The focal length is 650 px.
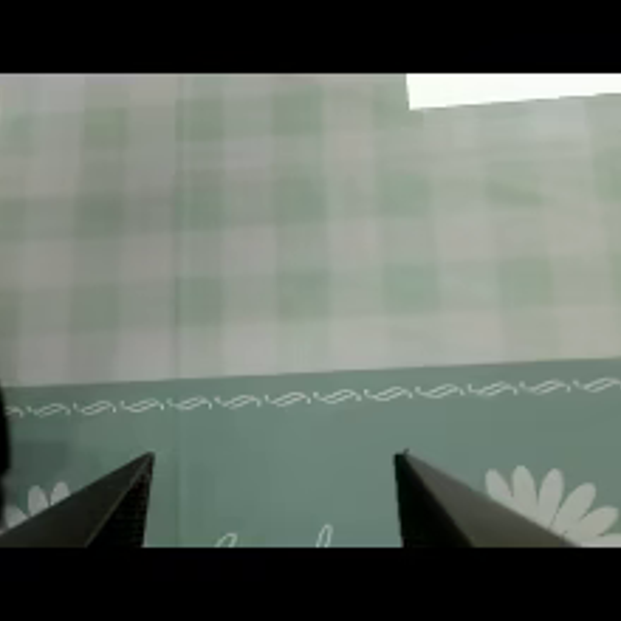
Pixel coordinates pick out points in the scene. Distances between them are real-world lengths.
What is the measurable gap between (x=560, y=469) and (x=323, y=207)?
9.95 inches

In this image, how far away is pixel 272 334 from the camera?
18.88 inches

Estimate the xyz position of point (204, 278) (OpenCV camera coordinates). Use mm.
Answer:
(-82, -25, 497)

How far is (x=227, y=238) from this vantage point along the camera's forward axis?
505mm

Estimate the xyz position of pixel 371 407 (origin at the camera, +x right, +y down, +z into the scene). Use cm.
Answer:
(4.3, 6.9, 45.8)

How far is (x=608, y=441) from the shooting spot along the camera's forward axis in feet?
1.45

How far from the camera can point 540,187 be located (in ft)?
1.64

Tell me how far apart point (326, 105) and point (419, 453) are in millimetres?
283

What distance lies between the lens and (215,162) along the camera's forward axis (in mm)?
524

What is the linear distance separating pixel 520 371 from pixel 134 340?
11.11 inches

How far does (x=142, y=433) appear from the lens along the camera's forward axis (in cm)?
46.1

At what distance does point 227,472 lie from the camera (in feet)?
1.47

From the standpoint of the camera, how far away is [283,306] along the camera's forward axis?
486 millimetres

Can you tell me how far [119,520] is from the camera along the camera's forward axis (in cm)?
15.6

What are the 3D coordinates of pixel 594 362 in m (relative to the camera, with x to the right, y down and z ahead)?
(0.195, 0.036, 0.460)

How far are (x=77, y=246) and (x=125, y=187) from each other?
62mm

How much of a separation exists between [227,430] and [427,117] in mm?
288

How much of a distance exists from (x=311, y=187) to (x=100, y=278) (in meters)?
0.18
